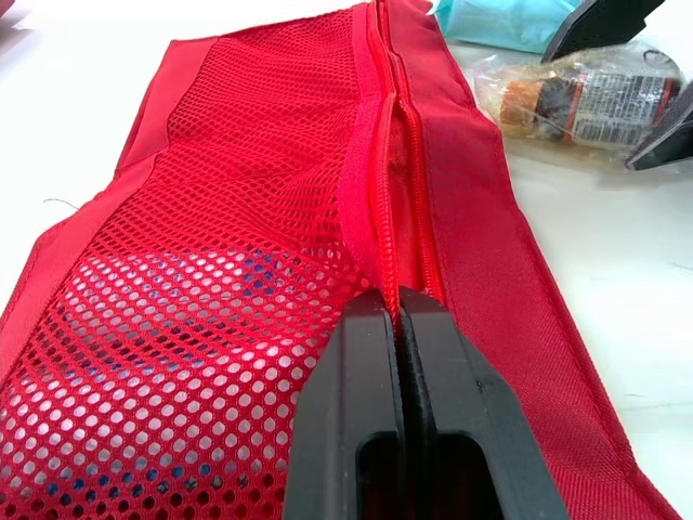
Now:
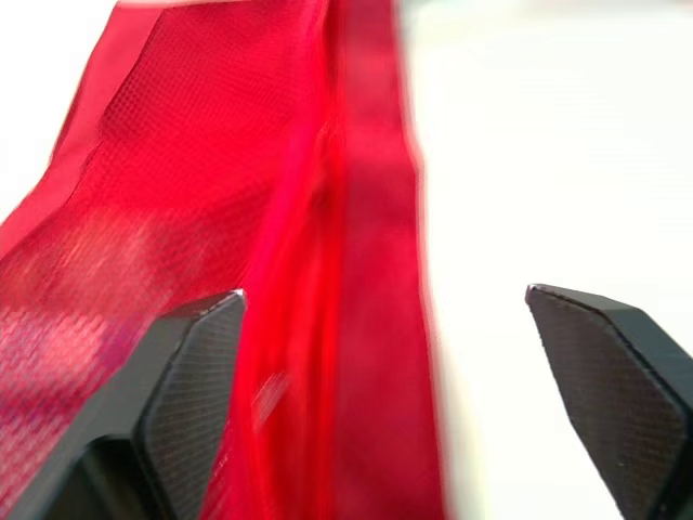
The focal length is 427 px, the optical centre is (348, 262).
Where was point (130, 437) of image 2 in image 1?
on the gripper
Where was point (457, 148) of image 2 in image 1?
[661, 275]
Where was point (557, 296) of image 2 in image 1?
on the gripper
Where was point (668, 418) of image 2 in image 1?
on the gripper
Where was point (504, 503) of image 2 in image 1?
out of view
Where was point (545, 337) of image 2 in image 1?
on the gripper
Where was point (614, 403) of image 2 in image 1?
on the gripper
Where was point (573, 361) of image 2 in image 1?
on the gripper
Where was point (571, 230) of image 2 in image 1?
out of view
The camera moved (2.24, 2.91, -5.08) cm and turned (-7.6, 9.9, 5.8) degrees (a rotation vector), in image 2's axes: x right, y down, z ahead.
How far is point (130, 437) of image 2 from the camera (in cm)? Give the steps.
In image 1: it moves with the camera, so can't triangulate
Estimated depth: about 5.5 cm
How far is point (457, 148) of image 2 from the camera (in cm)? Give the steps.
In image 1: (661, 275)
Lens distortion: small
With the camera's turn undone = (661, 275) rotated by (7.6, -9.9, -5.8) degrees = (559, 194)
Shift in x = 559 - 457 = 102 px
Pixels from centre = 559 - 348 = 211 px
Depth = (focal length * move right - pixels from centre * move ahead) / shift = (427 * 2.24 - 211 * (-5.08)) / 102 = (956.48 - (-1071.88)) / 102 = 2028.36 / 102 = 19.9 cm
